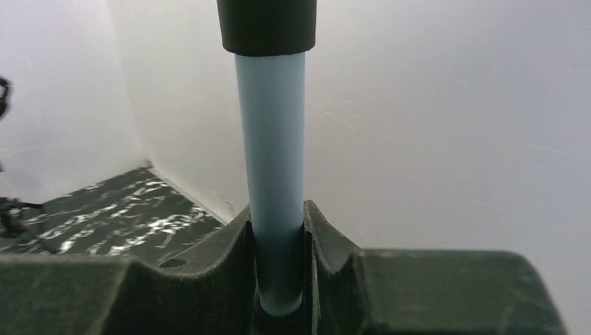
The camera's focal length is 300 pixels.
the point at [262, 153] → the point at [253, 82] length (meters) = 0.022
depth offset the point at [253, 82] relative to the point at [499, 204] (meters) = -0.215
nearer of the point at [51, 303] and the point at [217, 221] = point at [51, 303]
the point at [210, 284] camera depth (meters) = 0.060
